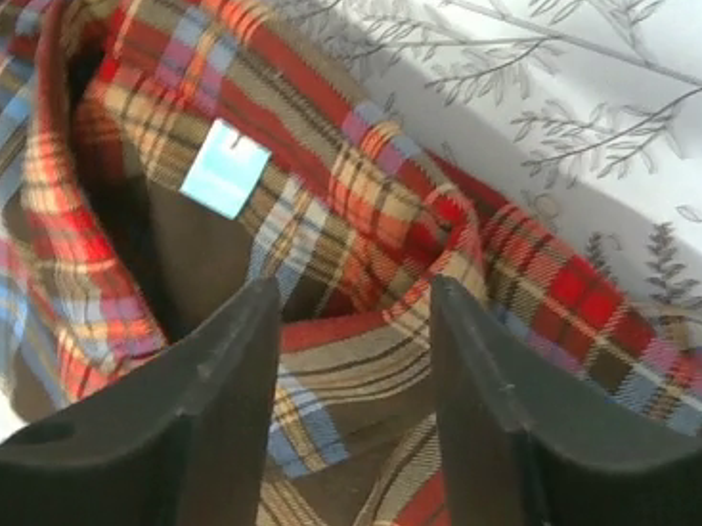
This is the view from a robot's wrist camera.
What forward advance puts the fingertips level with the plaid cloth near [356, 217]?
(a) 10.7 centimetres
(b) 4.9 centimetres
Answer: (b) 4.9 centimetres
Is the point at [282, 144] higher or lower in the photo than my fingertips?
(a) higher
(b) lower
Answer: (a) higher
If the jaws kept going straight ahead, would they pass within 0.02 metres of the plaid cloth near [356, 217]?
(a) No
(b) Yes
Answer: (a) No
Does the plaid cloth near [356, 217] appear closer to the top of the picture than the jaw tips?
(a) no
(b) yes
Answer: (b) yes
